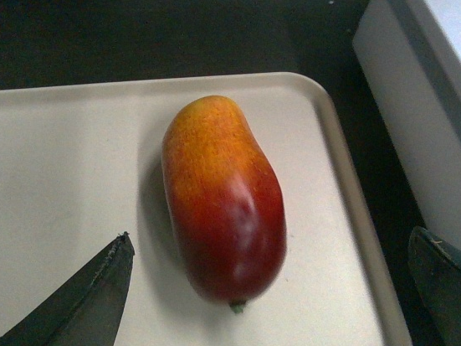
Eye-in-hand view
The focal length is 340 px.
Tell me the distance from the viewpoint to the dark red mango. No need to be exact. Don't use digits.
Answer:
One hundred fifty-four millimetres
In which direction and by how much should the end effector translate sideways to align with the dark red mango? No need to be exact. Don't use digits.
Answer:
Sixteen millimetres left
